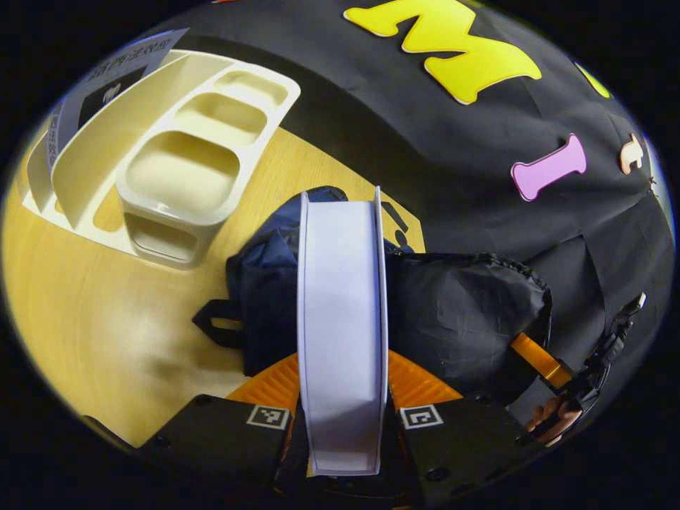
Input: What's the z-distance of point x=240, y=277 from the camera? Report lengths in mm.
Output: 245mm.
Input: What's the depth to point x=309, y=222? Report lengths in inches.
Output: 4.6in.
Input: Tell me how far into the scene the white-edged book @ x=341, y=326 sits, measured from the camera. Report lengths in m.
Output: 0.100m.
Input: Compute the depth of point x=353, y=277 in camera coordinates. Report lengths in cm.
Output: 10.8cm.
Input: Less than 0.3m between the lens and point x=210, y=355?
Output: Yes.
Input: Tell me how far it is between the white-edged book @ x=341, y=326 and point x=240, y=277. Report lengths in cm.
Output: 18.7cm.
